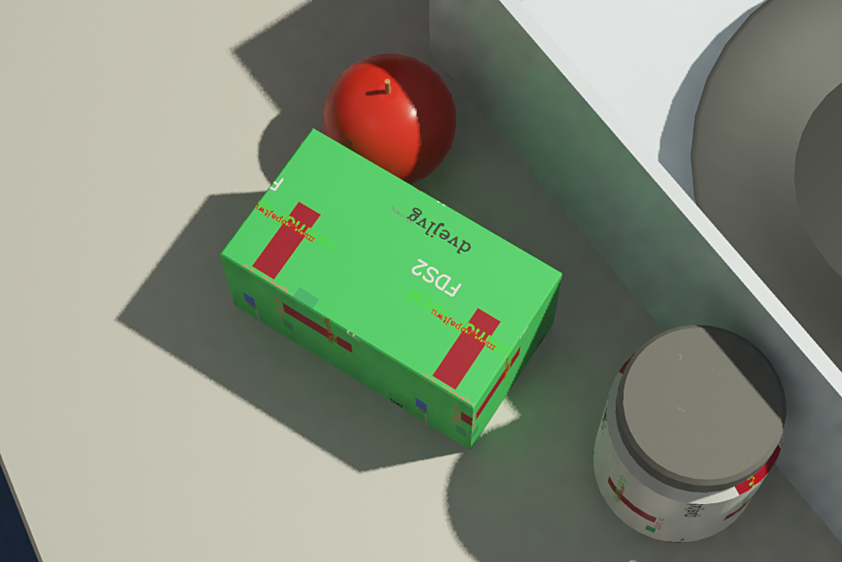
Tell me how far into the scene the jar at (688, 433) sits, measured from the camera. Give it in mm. 717 mm.
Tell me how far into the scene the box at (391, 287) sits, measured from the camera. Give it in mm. 773 mm.
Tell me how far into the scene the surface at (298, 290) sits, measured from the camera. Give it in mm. 773 mm.
